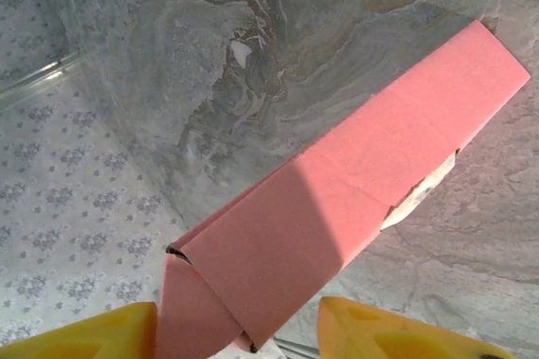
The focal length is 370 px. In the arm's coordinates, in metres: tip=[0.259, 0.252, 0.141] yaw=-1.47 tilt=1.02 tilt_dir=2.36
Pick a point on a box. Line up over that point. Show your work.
Box: pixel (339, 206)
Spot straight below the gripper: (505, 87)
Offset right in the picture: about -0.003 m
Offset up in the picture: about 0.013 m (measured parallel to the ground, though from here the point appears below the landing spot)
Picture right, in the arm's axes = (cos(yaw), sin(yaw)) = (cos(-1.47), sin(-1.47)) = (0.101, -0.995)
Picture up, in the arm's axes = (-sin(yaw), cos(yaw)) = (0.995, 0.101)
Move = offset right * picture right + offset up * picture up = -0.003 * (0.101, -0.995) + 0.013 * (0.995, 0.101) = (0.013, 0.004) m
Target = tip + move = (0.259, 0.252) + (0.013, 0.004) = (0.272, 0.256) m
Length of the move = sqrt(0.013^2 + 0.004^2) = 0.014 m
Lined up already (within 0.02 m)? 0.014 < 0.02, so yes
